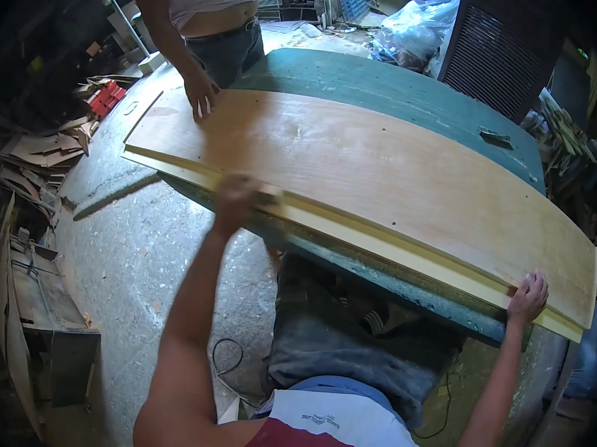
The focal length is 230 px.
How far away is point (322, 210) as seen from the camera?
0.461 meters

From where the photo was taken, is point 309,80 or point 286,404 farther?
point 309,80

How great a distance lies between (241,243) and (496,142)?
4.174 ft

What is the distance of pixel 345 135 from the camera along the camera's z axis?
513mm

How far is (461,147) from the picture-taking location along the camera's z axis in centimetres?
46.8

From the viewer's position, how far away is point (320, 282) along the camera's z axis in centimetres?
57.5

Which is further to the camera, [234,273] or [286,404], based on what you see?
[234,273]

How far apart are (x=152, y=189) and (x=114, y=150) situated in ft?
3.336

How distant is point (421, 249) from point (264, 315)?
0.890 metres

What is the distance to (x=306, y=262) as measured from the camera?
0.578m

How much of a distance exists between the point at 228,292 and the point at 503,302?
1.162 metres

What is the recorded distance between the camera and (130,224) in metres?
1.447

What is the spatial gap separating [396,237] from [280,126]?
39.3 cm

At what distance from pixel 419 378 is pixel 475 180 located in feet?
1.656

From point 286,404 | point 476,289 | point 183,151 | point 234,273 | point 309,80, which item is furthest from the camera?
point 234,273

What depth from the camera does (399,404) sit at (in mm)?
349

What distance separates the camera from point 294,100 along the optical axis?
58.9 centimetres

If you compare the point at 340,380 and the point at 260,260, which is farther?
the point at 260,260

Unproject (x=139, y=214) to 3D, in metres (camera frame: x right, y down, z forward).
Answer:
(-1.217, -0.086, 1.455)

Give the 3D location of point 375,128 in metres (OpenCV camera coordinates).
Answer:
(0.190, -0.236, 0.510)

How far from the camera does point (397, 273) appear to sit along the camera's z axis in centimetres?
43.4

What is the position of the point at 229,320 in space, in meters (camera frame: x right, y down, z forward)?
(-0.361, 0.503, 1.084)

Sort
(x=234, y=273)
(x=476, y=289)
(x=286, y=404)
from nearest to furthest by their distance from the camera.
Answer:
(x=286, y=404), (x=476, y=289), (x=234, y=273)
